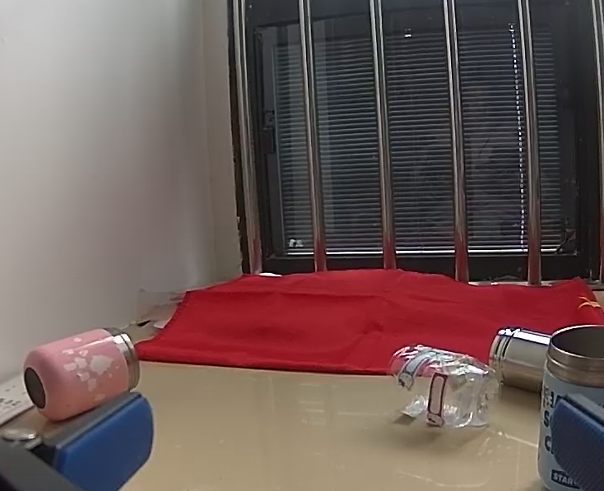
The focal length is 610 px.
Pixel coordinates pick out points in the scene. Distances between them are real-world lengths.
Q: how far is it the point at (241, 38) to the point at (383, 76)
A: around 29.1 cm
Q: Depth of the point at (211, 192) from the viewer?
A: around 127.4 cm
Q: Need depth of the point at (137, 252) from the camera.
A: around 102.2 cm
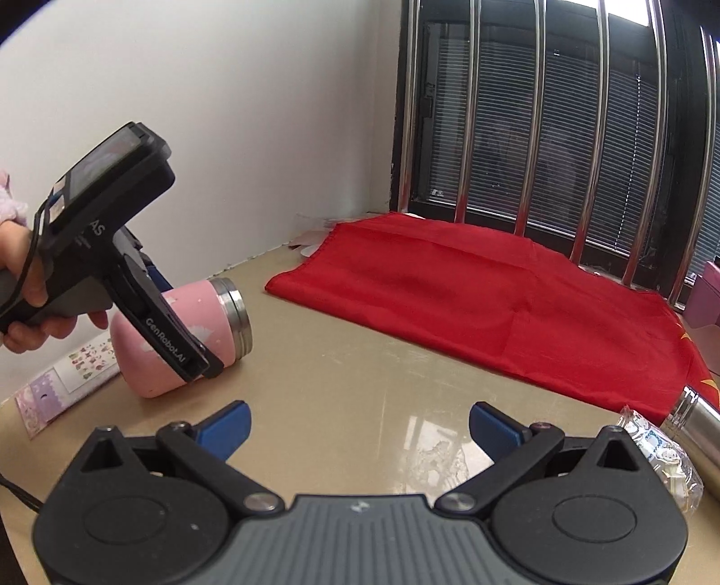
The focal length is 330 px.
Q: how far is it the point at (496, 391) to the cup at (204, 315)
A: around 25.6 cm
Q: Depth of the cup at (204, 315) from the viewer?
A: around 24.0 cm
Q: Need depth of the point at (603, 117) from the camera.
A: around 40.8 cm
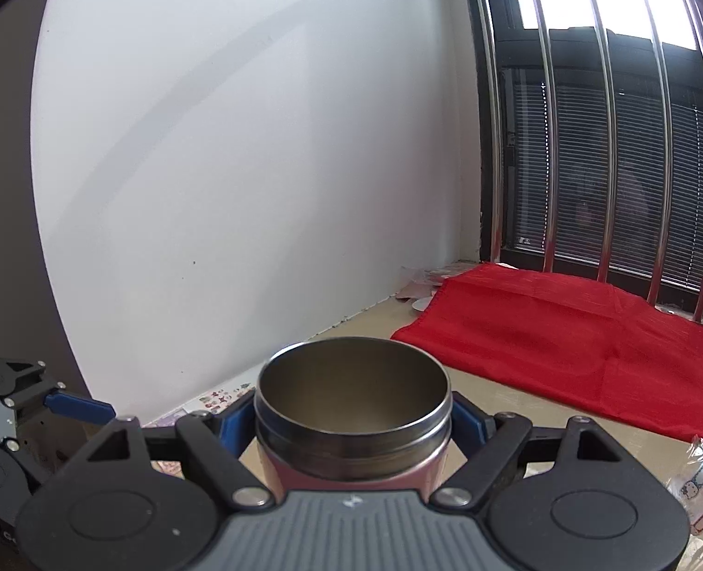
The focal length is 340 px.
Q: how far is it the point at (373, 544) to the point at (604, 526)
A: around 4.1 cm
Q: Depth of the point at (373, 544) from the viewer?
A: around 4.2 cm
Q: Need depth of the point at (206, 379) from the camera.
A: around 39.0 cm
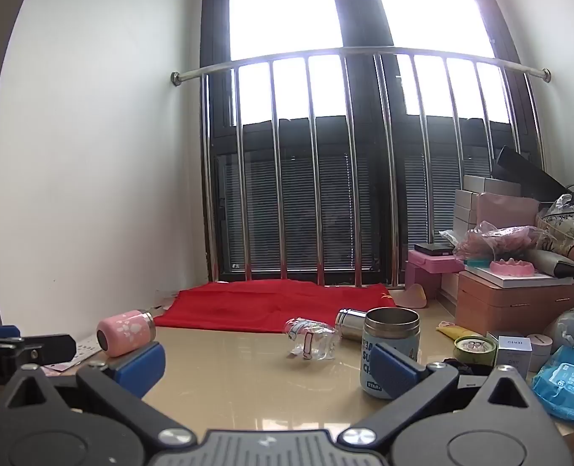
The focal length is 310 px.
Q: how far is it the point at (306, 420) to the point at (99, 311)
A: around 61.5 cm
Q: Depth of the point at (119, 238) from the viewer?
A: around 79.7 cm
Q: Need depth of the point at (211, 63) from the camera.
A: around 121.4 cm
